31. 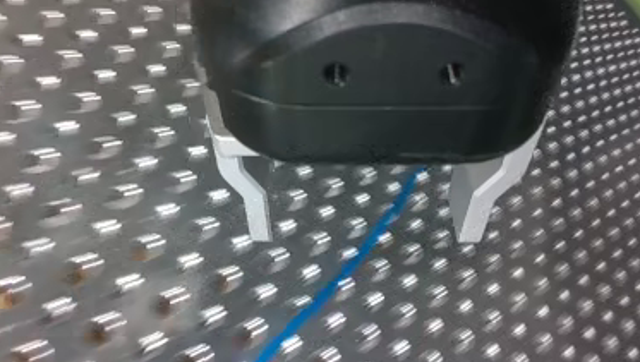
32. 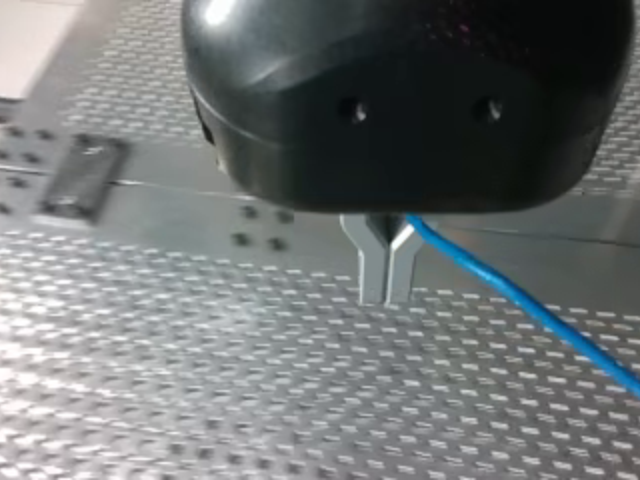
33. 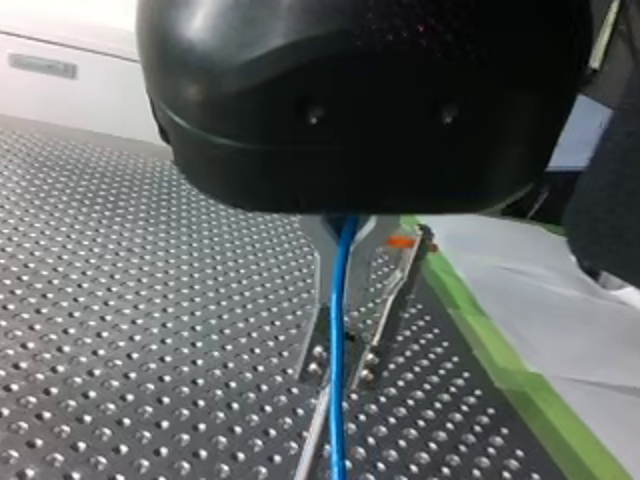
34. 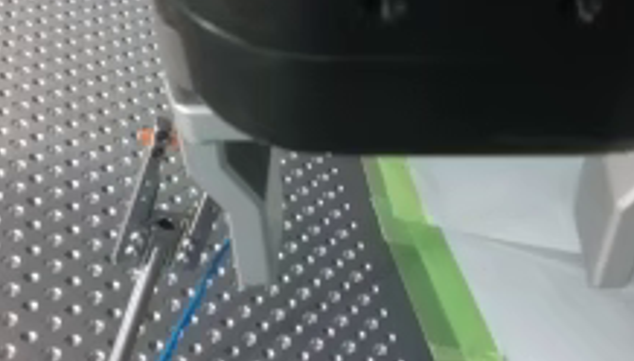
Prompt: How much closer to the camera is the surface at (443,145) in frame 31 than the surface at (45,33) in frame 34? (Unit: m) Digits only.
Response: 0.555

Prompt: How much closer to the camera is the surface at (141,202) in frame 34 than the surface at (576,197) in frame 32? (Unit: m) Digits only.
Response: 0.204

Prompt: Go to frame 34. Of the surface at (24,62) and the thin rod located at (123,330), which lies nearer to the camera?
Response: thin rod located at (123,330)

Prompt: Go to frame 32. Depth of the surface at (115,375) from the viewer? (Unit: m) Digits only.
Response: 0.442

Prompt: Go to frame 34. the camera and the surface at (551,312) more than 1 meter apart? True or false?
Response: False

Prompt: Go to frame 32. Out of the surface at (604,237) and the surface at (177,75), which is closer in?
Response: surface at (604,237)

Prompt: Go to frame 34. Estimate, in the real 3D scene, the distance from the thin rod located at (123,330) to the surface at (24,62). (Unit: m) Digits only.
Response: 0.305

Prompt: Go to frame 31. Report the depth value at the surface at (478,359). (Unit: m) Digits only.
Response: 0.205

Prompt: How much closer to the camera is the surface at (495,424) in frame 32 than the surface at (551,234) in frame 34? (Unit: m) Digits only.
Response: 0.277

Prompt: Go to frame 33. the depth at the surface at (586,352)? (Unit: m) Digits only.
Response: 0.556

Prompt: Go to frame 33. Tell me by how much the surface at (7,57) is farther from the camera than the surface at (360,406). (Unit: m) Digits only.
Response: 0.755

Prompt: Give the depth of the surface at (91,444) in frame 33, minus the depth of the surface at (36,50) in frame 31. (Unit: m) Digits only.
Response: 0.104

